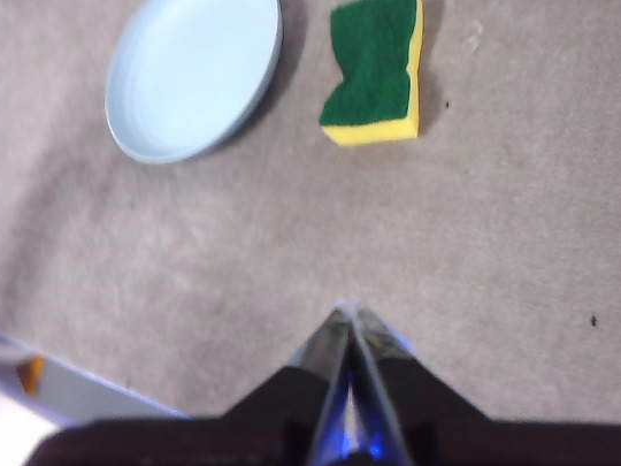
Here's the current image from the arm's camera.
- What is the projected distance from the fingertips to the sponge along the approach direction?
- 22.8 cm
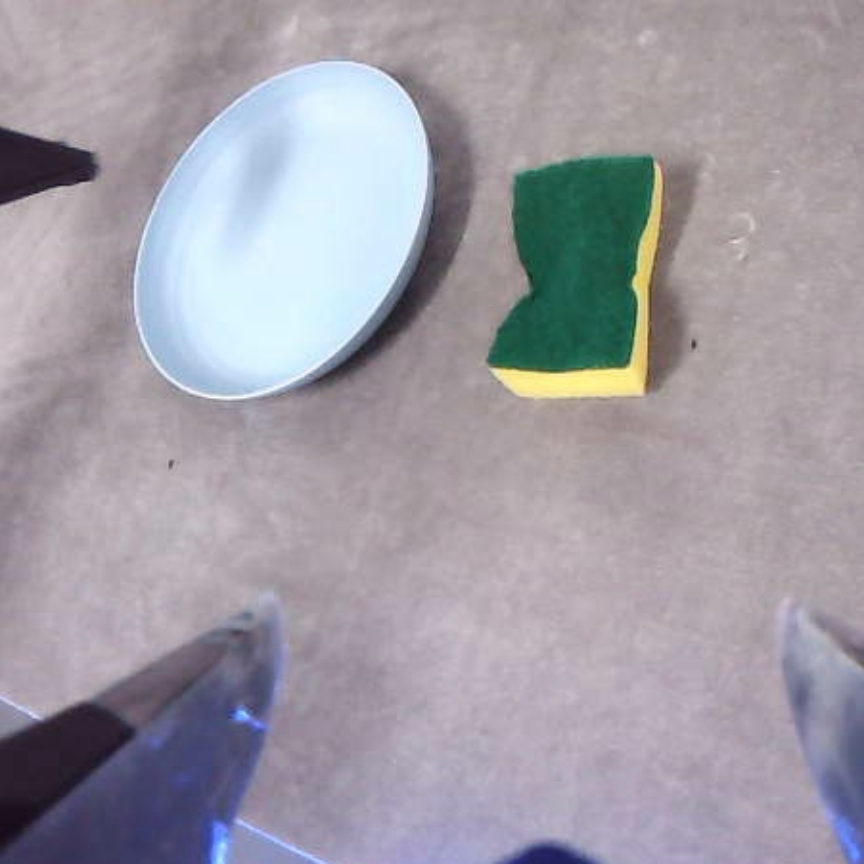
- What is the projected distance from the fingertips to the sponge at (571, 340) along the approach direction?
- 23.2 cm
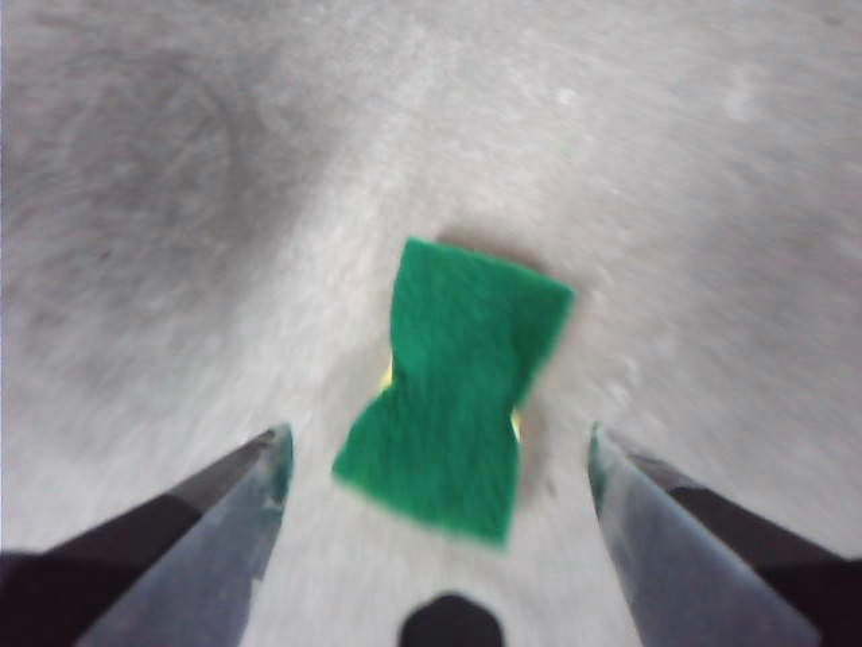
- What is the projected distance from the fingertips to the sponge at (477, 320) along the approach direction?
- 9.2 cm
